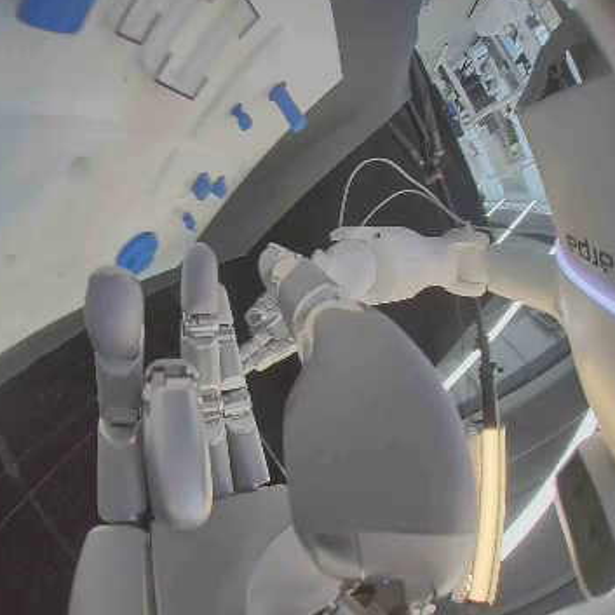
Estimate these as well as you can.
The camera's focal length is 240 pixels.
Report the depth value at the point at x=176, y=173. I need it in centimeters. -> 20.9 cm, roughly.
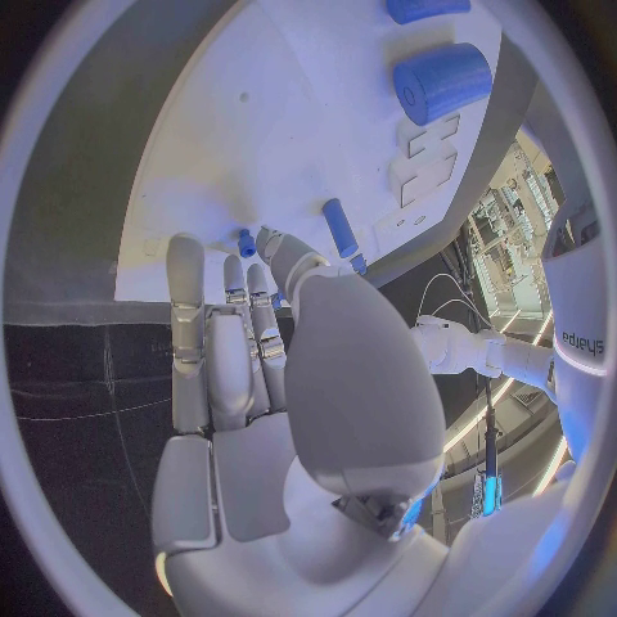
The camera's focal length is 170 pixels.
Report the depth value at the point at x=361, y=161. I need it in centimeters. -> 11.7 cm, roughly.
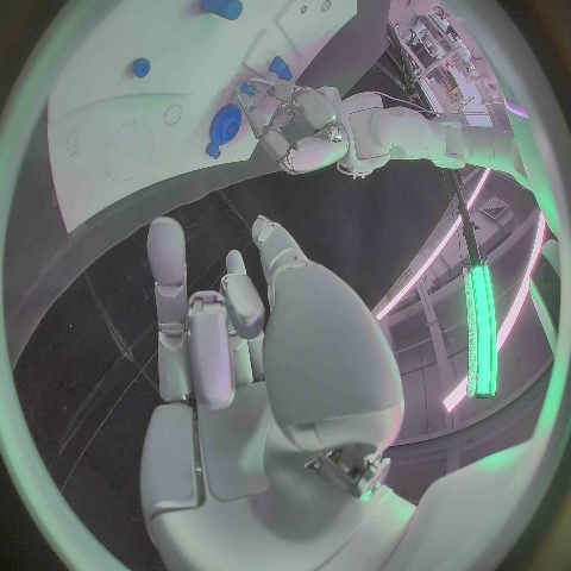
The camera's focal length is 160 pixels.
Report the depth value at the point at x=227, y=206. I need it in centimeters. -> 90.1 cm, roughly.
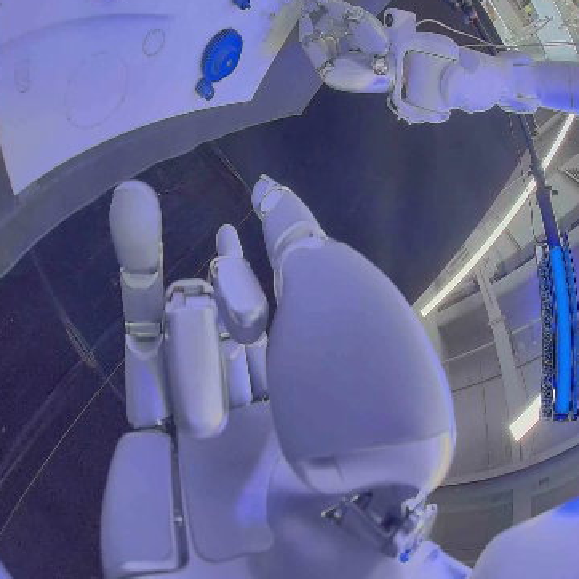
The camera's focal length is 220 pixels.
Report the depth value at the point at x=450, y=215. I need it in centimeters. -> 72.1 cm, roughly.
